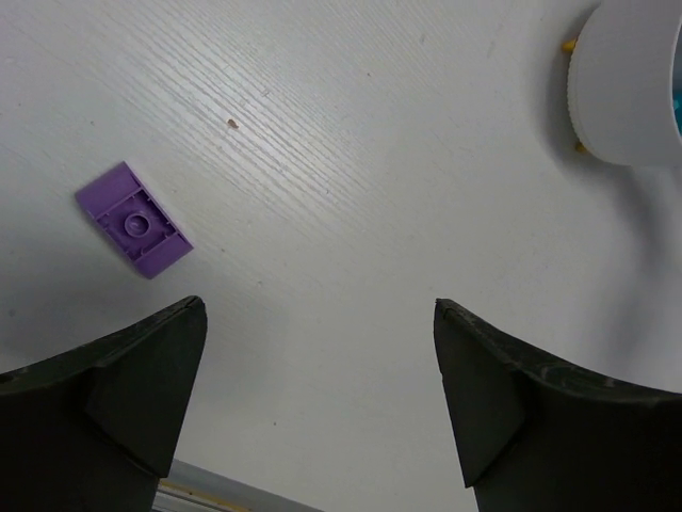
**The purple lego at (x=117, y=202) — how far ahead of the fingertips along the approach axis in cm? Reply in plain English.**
The purple lego at (x=117, y=202): 8.3cm.

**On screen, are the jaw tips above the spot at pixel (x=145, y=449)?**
Yep.

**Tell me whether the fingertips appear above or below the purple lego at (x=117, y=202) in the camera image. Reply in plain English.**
The fingertips appear below the purple lego at (x=117, y=202) in the camera image.

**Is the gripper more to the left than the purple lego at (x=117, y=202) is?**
Nope.

